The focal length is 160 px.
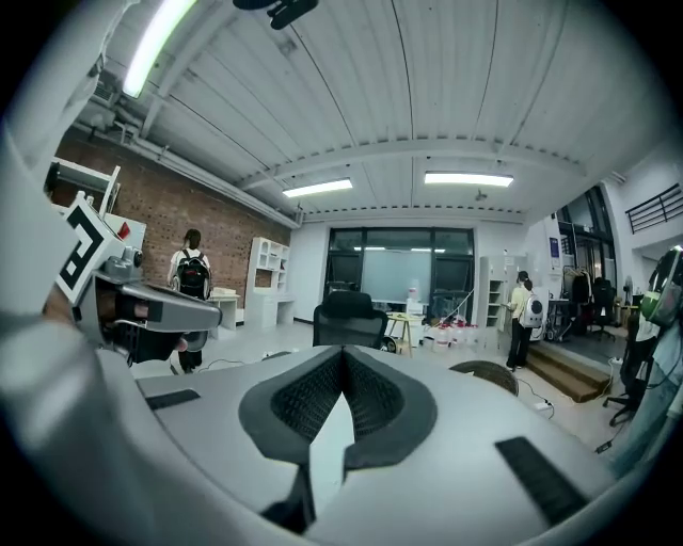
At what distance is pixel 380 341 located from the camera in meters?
0.97

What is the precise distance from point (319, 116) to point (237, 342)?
328.2 cm

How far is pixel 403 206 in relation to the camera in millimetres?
3313

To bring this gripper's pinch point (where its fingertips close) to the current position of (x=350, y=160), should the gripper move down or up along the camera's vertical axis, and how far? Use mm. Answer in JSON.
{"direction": "up", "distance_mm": 1421}

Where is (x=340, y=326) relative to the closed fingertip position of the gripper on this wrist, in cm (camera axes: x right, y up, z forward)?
(-1.3, -35.1, 93.2)

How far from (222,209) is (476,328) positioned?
524.6cm

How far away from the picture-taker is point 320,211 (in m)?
4.11

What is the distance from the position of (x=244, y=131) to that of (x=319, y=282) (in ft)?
10.76

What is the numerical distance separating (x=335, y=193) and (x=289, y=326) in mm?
3081

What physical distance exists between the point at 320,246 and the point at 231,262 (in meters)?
2.12

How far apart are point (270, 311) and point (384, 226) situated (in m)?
3.27

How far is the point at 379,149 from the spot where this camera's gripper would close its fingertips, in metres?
2.20

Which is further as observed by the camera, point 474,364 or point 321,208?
point 321,208

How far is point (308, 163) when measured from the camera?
6.788 ft

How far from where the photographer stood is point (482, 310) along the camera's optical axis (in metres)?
2.35

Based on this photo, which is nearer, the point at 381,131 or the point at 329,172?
the point at 381,131

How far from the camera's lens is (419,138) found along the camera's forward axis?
152.9cm

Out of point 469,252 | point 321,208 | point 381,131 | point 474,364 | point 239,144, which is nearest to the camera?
point 474,364

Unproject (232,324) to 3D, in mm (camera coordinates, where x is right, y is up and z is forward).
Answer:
(-1969, -1030, 2430)

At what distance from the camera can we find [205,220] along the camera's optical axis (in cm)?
227.9

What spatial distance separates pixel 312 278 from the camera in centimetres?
401.1

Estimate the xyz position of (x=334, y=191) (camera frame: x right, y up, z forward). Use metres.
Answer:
(-0.187, 1.503, 3.064)

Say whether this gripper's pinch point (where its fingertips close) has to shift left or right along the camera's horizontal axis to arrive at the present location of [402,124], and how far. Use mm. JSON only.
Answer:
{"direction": "right", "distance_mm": 664}

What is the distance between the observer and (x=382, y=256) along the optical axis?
3.81m

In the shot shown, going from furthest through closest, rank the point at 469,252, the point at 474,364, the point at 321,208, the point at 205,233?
the point at 321,208 > the point at 469,252 > the point at 205,233 > the point at 474,364

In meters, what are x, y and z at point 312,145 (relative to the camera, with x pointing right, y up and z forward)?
(-0.432, 1.645, 1.881)

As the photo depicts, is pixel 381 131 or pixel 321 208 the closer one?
pixel 381 131
